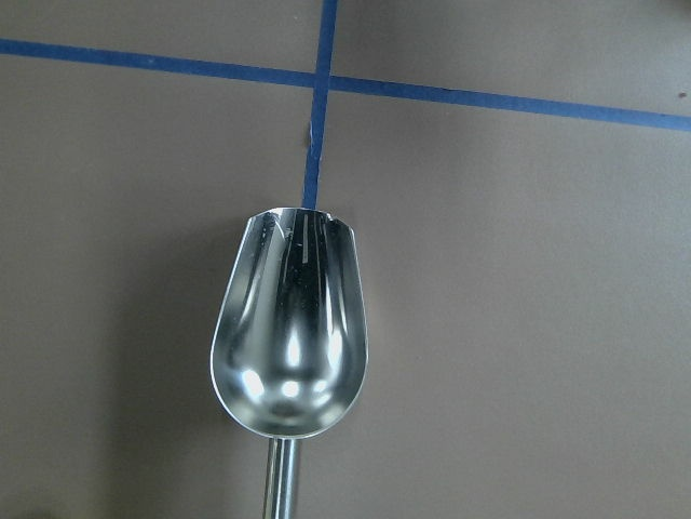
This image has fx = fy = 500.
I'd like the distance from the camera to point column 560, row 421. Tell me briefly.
0.360 metres.
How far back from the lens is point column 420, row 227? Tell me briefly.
0.353 metres.
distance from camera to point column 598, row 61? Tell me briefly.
Looks like 0.356 metres.
